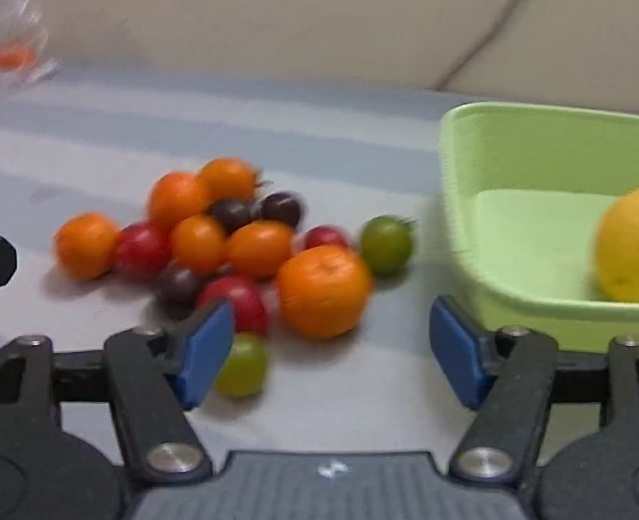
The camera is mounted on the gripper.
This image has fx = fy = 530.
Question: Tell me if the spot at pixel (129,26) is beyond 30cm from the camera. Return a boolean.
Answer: true

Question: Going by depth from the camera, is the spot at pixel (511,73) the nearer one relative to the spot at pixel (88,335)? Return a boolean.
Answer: false

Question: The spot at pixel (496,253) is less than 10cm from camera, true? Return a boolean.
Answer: false

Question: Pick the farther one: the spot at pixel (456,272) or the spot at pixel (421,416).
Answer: the spot at pixel (456,272)

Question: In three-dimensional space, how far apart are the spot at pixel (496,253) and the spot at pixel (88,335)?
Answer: 21.1cm

